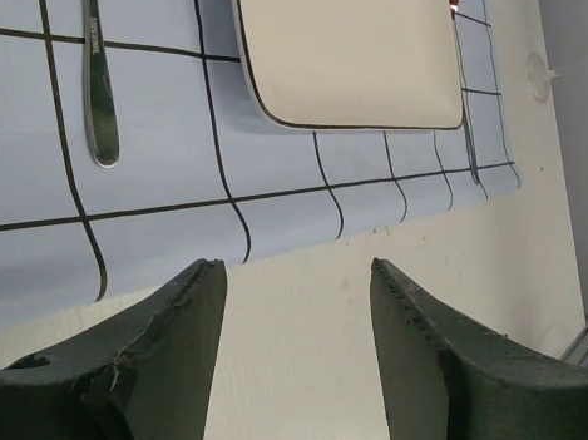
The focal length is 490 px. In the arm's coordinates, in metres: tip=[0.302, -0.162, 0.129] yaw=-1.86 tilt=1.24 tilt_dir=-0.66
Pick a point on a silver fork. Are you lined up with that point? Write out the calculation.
Silver fork: pixel (100, 114)
Where the gripper would land if lowered vertically: (135, 282)
Gap right in the image ~ -0.019 m
Gap up in the image ~ 0.076 m
Image right, in the arm's axes = (cos(yaw), sin(yaw)) = (cos(-1.86), sin(-1.86)) = (-0.285, -0.958)
Image up, in the arm's axes = (-sin(yaw), cos(yaw)) = (0.958, -0.285)
Move = gap right * image right + gap up * image up = -0.019 * (-0.285, -0.958) + 0.076 * (0.958, -0.285) = (0.078, -0.003) m
New position = tip + move = (0.302, -0.162) + (0.078, -0.003) = (0.380, -0.165) m
Distance to move = sqrt(0.078**2 + (-0.003)**2) = 0.078 m
Lined up (within 0.02 m)? 0.078 >= 0.02, so no
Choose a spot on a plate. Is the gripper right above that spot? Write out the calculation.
Plate: pixel (342, 8)
Where the gripper would land if lowered vertically: (135, 282)
Gap right in the image ~ 0.139 m
Gap up in the image ~ 0.200 m
Image right, in the arm's axes = (cos(yaw), sin(yaw)) = (cos(-1.86), sin(-1.86)) = (-0.285, -0.958)
Image up, in the arm's axes = (-sin(yaw), cos(yaw)) = (0.958, -0.285)
Move = gap right * image right + gap up * image up = 0.139 * (-0.285, -0.958) + 0.200 * (0.958, -0.285) = (0.152, -0.190) m
New position = tip + move = (0.302, -0.162) + (0.152, -0.190) = (0.454, -0.352) m
Distance to move = sqrt(0.152**2 + (-0.190)**2) = 0.243 m
Lined up (within 0.02 m)? 0.243 >= 0.02, so no
